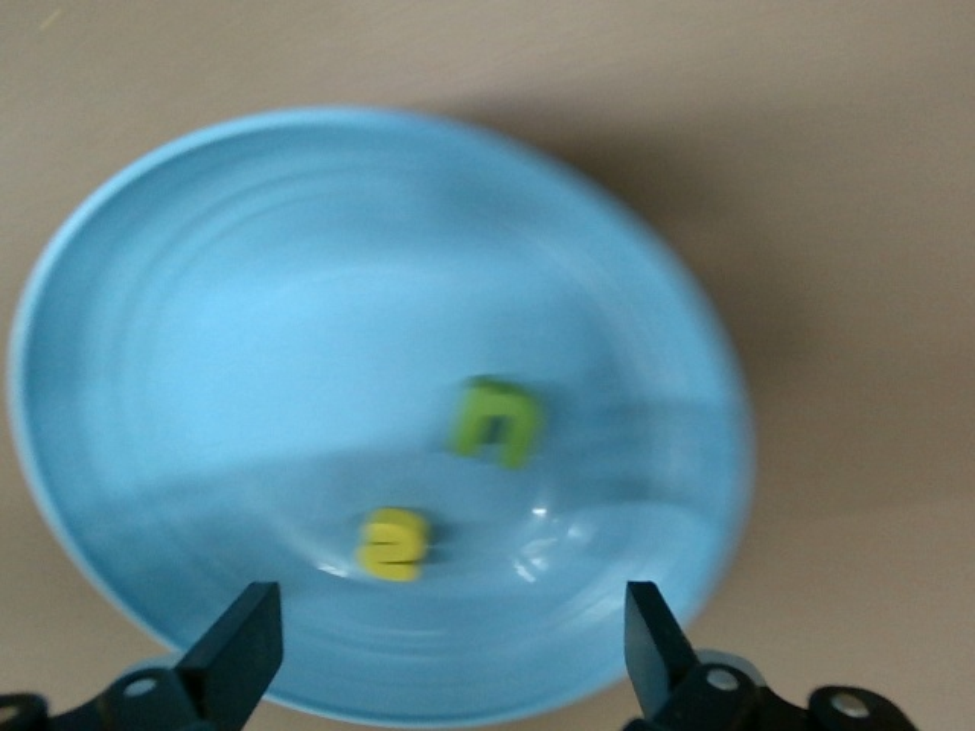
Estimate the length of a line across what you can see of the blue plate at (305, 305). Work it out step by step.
Physical size ≈ 19.0 cm
Opposite edges: (50, 242), (709, 589)
Apparent size = sqrt((709 - 50)^2 + (589 - 242)^2) = 745 px
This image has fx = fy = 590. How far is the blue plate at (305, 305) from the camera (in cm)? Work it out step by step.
Distance = focal length * physical size / apparent size = 590 * 19.0 / 745 = 15.0 cm
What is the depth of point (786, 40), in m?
0.132
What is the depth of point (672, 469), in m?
0.165
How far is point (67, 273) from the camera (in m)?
0.143
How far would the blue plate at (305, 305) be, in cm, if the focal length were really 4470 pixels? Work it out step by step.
Distance = focal length * physical size / apparent size = 4470 * 19.0 / 745 = 114.0 cm
